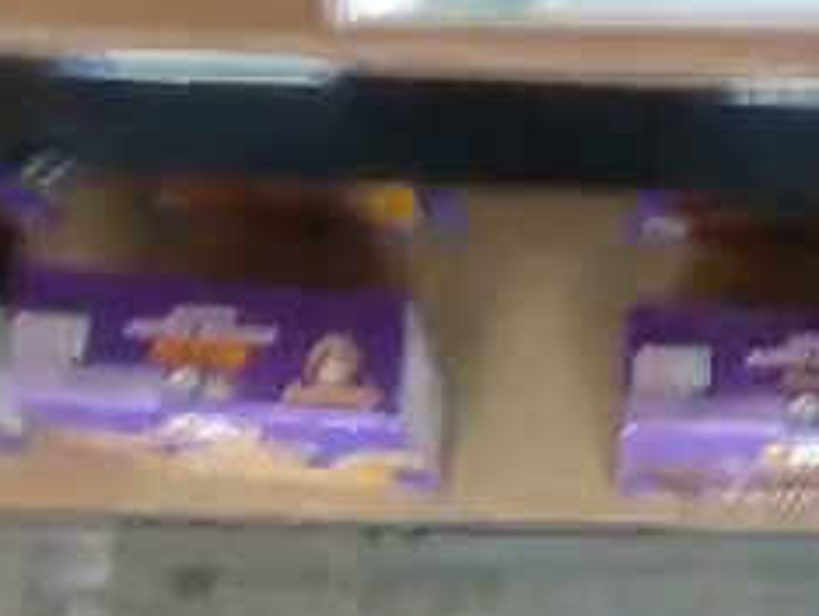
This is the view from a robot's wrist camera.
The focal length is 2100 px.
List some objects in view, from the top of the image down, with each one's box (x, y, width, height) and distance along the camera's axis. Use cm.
1. purple snack box: [150, 178, 316, 60]; 91.8 cm
2. purple snack box: [14, 270, 427, 220]; 73.2 cm

